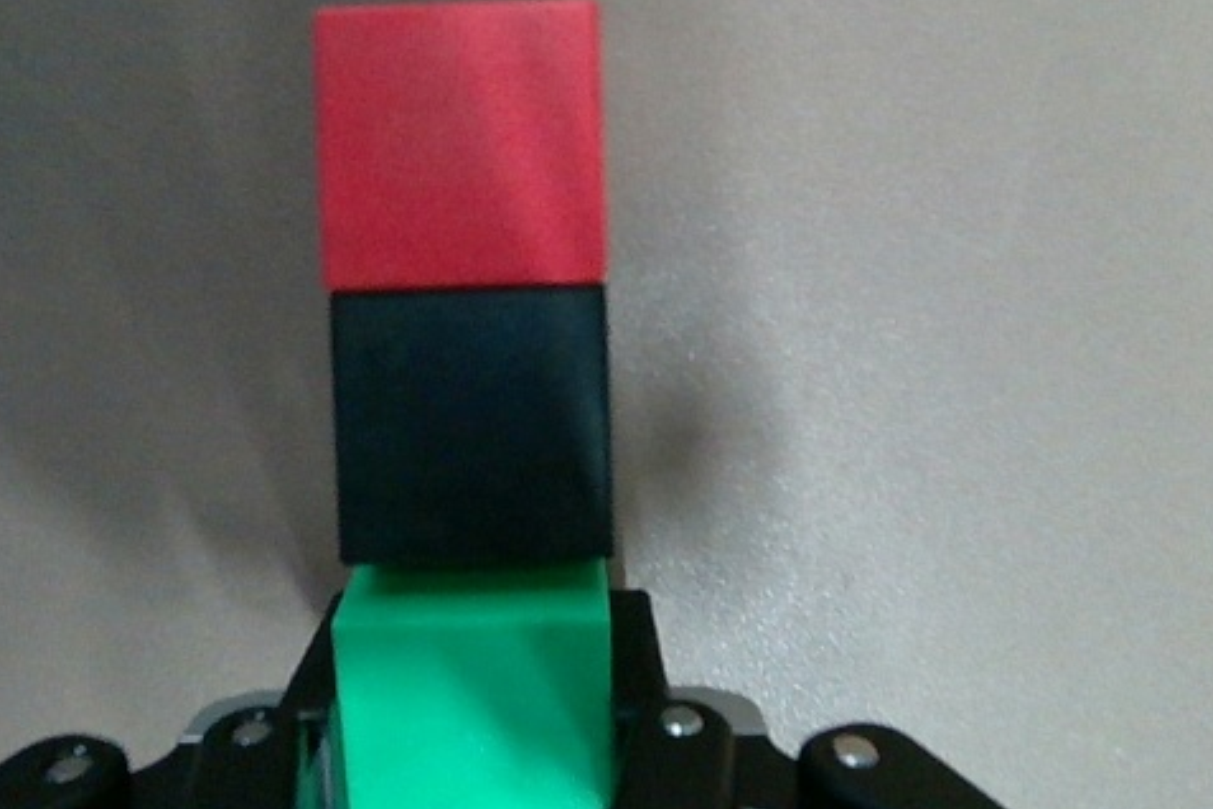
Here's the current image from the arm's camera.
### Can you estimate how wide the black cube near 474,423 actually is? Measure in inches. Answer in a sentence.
The breadth of the black cube near 474,423 is about 1.3 inches.

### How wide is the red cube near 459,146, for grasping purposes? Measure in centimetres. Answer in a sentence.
The true width of the red cube near 459,146 is 3.3 centimetres.

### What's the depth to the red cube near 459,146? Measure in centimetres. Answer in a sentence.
The red cube near 459,146 is at a depth of 11.7 centimetres.

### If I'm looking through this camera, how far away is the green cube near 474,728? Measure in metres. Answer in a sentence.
In camera coordinates, the green cube near 474,728 has a depth of 0.118 metres.

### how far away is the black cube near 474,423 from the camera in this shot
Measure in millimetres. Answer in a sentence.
In camera coordinates, the black cube near 474,423 has a depth of 122 millimetres.

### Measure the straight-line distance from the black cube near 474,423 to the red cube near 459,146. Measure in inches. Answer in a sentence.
The Euclidean distance from the black cube near 474,423 to the red cube near 459,146 measures 1.3 inches.

